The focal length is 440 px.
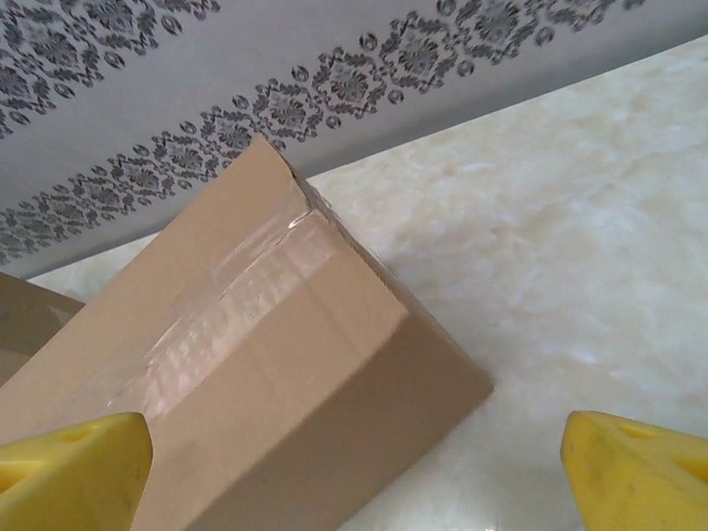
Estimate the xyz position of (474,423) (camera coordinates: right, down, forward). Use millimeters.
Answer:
(77, 98, 277)

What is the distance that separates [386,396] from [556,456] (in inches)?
5.51

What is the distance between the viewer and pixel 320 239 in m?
0.17

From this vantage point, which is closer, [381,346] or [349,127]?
[381,346]

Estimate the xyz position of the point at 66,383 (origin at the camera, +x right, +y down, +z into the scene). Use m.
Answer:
(-0.139, 0.055, 0.208)

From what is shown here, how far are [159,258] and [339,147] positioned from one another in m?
0.25

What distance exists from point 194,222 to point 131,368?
0.07 metres

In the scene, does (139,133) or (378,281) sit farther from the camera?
(139,133)

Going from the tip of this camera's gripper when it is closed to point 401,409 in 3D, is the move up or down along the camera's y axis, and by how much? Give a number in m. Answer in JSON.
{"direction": "down", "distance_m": 0.028}

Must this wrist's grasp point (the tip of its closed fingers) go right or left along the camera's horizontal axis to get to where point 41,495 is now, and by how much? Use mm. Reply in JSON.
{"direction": "left", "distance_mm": 46}

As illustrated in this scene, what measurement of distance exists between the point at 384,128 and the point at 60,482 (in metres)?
0.38

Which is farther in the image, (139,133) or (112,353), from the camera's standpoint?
(139,133)

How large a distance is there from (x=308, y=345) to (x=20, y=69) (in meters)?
0.35

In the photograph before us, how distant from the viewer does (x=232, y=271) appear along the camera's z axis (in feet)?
0.61

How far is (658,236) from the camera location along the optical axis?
27.3 cm

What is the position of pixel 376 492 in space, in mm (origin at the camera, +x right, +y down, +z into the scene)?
(14, 143, 278)

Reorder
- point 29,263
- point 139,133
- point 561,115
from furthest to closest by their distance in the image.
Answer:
1. point 29,263
2. point 139,133
3. point 561,115

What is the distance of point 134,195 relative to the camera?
469 millimetres

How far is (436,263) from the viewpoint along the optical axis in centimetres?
33.5

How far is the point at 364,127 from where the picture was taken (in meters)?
0.40

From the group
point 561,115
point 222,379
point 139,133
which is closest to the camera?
point 222,379

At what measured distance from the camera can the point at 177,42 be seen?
1.054 ft

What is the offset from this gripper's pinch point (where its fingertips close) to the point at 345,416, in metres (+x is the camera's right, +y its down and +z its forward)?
(-0.004, 0.021, 0.074)

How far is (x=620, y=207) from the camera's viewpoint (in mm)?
291

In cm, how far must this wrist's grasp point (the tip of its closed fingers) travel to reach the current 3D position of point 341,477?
13.8

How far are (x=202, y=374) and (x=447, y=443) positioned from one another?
0.17m

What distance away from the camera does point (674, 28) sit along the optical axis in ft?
1.05
